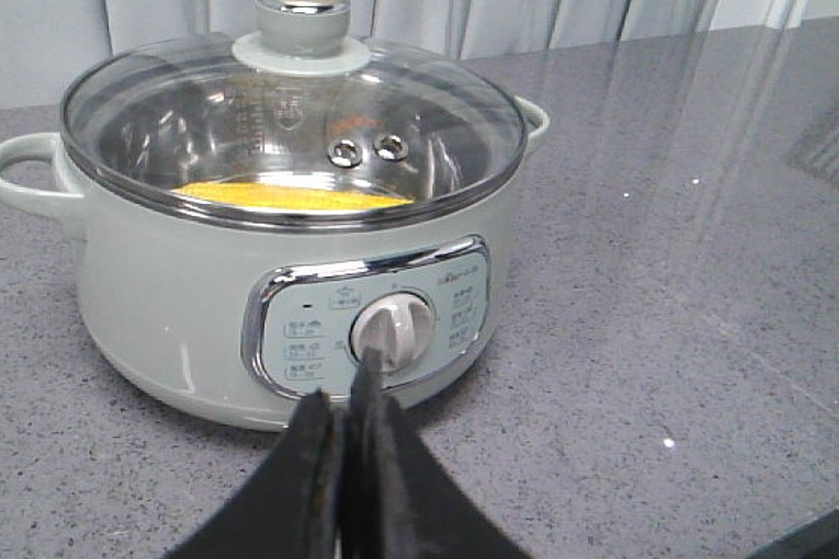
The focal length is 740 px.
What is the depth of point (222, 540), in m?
0.075
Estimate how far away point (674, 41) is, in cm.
102.9
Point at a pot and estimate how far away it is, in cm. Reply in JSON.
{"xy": [232, 304], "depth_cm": 31.6}
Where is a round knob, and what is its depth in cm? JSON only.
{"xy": [393, 327], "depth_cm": 31.6}
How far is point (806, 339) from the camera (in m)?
0.480
